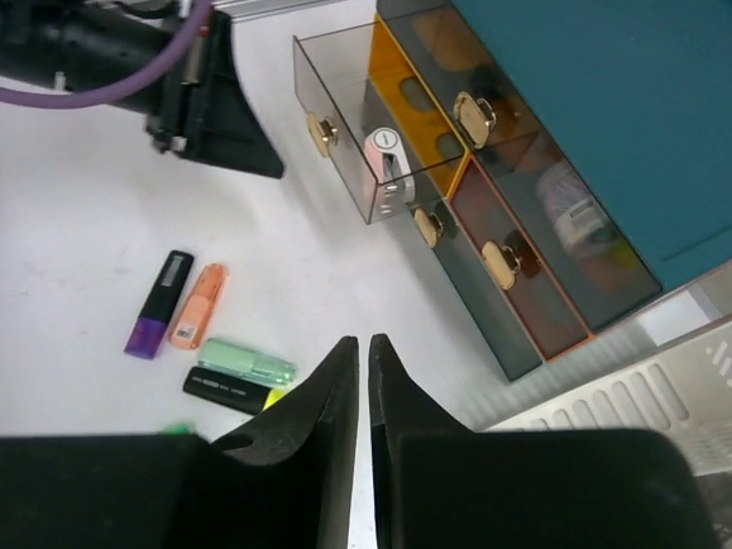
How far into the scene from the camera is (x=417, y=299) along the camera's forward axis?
49.3 cm

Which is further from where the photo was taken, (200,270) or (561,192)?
(200,270)

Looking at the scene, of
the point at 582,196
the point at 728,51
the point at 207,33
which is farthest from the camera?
the point at 728,51

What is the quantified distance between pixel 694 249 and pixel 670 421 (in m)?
0.270

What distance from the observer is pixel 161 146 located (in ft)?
1.086

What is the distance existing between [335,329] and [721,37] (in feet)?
1.252

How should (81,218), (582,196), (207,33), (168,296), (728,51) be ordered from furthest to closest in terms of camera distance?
(81,218) > (168,296) > (728,51) > (207,33) > (582,196)

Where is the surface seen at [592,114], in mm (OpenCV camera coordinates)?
(141, -99, 305)

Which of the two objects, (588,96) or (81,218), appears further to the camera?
(81,218)

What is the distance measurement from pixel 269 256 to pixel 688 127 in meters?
0.361

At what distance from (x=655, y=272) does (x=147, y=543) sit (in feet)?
0.935

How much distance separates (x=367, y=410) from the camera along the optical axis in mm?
89

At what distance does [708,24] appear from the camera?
0.356 meters

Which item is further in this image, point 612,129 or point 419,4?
point 419,4

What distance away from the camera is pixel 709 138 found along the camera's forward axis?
0.308 metres

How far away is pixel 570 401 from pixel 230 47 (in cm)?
41.3

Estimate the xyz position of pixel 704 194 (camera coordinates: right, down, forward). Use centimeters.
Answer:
(20.2, -4.8, 28.8)

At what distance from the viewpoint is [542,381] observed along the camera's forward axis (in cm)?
47.0

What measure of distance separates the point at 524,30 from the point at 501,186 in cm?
10.4

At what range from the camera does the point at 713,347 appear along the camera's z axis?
43.0cm

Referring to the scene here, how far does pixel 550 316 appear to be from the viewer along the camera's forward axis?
1.183 feet

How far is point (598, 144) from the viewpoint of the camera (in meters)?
0.294

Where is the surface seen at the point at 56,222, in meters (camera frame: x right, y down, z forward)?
(-0.298, -0.051, 0.488)
